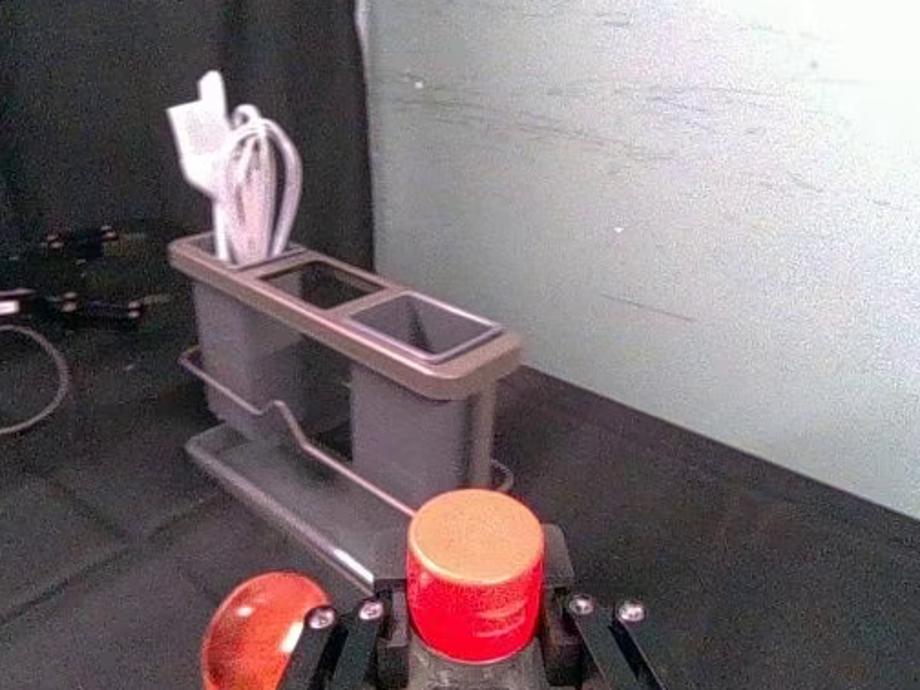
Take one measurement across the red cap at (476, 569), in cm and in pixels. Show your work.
True span ≈ 3.0 cm
Edges: (476, 490), (476, 665)
Span in pixels = 665 - 490 = 175 px
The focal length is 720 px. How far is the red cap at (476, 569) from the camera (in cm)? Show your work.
Distance = focal length · true span / span in pixels = 720 · 3.0 / 175 = 12.3 cm
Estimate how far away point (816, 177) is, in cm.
71.5
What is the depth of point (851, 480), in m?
0.783
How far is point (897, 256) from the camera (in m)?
0.689
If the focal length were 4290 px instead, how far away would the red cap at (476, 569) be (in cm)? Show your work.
Distance = focal length · true span / span in pixels = 4290 · 3.0 / 175 = 73.5 cm
